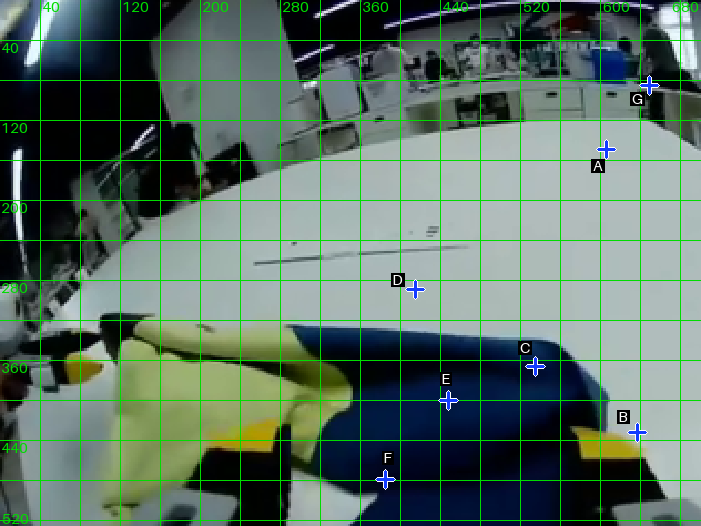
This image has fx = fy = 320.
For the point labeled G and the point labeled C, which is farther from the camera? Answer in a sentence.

When the point labeled G and the point labeled C are compared by camera distance, the farther is the point labeled G.

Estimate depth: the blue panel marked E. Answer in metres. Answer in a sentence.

Along the camera's viewing axis, the blue panel marked E is 0.152 metres out.

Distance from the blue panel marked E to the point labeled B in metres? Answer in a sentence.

The straight-line distance between the point labeled B and the blue panel marked E is 0.109 metres.

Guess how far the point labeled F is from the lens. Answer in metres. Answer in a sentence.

In this image, the depth of the point labeled F is roughly 0.140 metres.

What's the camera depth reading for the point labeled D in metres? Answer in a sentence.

The point labeled D lies at roughly 0.280 metres from the camera.

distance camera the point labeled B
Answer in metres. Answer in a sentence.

The point labeled B sits 0.101 metres from the camera.

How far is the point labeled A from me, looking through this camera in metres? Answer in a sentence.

From where the picture was taken, the point labeled A is about 0.416 metres away.

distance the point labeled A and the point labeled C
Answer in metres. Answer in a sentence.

The point labeled A and the point labeled C are 0.519 metres apart.

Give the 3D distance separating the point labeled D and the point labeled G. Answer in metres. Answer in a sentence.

The 3D distance between the point labeled D and the point labeled G comes to 2.431 metres.

